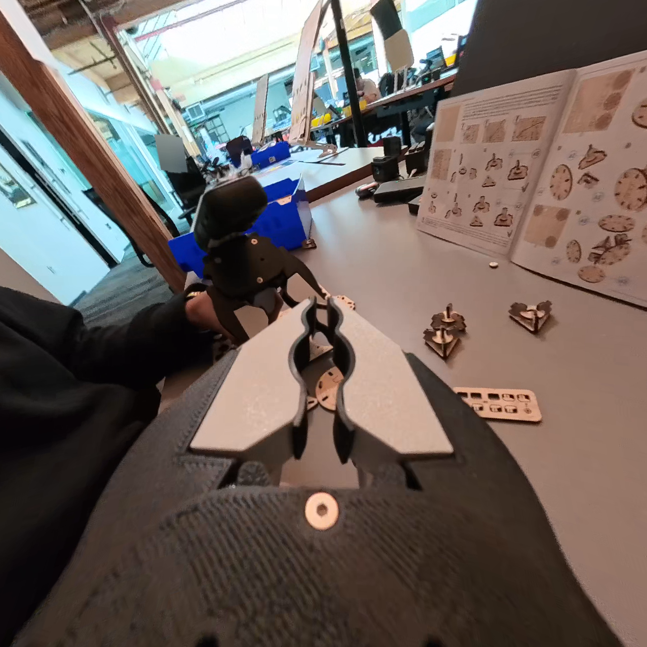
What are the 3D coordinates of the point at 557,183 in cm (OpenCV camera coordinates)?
(22.2, -13.3, 25.7)

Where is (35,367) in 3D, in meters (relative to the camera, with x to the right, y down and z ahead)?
(-0.275, 0.042, 0.260)

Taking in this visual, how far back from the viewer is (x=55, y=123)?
53.74 inches

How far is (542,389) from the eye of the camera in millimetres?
198

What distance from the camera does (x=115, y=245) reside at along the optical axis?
4778 mm

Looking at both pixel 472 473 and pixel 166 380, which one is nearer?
pixel 472 473

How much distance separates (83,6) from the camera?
12.009 feet

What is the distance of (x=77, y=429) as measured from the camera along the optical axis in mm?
247

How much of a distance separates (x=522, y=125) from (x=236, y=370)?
36.6 cm

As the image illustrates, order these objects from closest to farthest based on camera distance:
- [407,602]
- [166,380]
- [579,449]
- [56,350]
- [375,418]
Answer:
[407,602] → [375,418] → [579,449] → [56,350] → [166,380]

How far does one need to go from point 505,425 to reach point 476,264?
0.216m

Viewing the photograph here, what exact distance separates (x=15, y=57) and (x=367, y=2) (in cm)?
591.8

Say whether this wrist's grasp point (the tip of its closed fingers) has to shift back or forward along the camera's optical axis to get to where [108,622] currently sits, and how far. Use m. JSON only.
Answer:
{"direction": "back", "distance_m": 0.114}

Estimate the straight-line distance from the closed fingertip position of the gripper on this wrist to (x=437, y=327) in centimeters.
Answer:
16.7

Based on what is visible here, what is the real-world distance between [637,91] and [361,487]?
34.9 centimetres

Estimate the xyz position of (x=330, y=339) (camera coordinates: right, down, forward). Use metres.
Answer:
(0.007, 0.016, 0.274)

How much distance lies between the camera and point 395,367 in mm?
88

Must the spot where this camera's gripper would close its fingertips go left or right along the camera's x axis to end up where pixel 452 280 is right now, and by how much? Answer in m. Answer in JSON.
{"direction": "right", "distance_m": 0.154}

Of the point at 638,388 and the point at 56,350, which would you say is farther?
the point at 56,350

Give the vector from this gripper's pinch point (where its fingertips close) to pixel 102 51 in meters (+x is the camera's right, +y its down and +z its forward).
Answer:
(-3.627, -4.446, 4.297)

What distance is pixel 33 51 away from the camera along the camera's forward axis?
1.235 m

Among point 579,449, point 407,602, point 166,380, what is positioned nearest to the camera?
point 407,602

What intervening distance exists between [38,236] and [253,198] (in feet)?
15.919

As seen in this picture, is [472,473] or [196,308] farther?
[196,308]

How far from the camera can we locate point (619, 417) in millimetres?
170

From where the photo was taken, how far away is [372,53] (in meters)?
4.905

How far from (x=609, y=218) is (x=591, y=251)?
0.090ft
